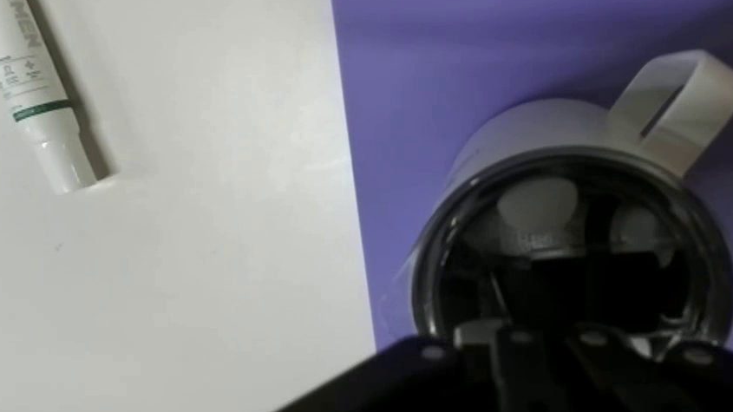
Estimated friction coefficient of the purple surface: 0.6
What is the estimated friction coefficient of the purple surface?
0.6

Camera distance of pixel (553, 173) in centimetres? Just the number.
16.5

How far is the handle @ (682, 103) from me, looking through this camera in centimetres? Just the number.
16.2

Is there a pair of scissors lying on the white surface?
No, there are no scissors on the white surface.

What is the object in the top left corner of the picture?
A white tube with a cap

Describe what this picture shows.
A white mug with a dark, shiny lid sits on a purple surface, with a white tube on the white surface to the left and dark gripper parts at the bottom edge.

